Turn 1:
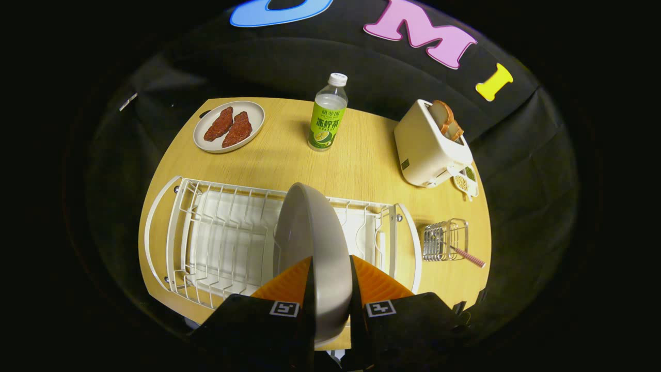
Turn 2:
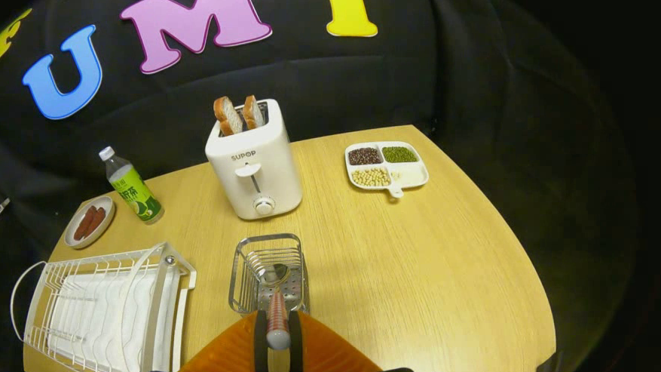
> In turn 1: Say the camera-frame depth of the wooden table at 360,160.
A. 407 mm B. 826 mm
A
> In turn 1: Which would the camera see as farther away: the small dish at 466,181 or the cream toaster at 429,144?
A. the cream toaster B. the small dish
B
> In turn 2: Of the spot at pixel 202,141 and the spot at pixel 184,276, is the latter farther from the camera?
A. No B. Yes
A
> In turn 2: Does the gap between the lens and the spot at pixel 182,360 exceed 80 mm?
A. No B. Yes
B
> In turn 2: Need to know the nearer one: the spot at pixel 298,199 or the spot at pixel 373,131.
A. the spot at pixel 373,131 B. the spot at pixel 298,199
B
